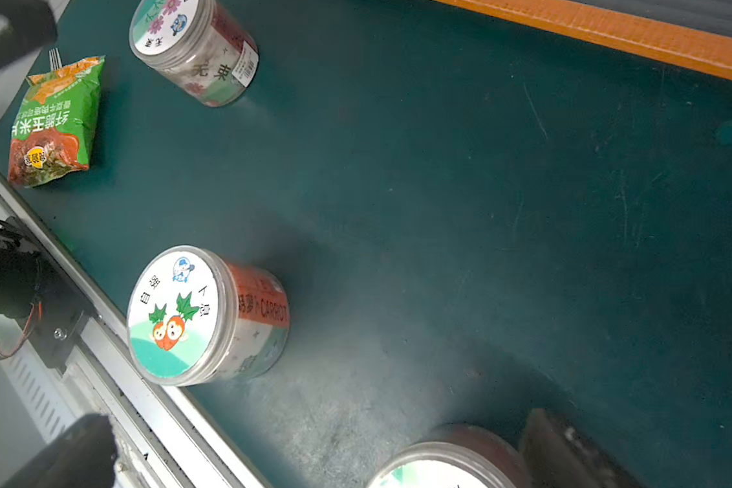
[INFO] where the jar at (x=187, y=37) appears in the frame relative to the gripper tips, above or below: above
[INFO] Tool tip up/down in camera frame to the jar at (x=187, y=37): up
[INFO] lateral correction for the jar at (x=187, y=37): left
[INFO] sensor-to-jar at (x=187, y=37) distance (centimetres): 36.5
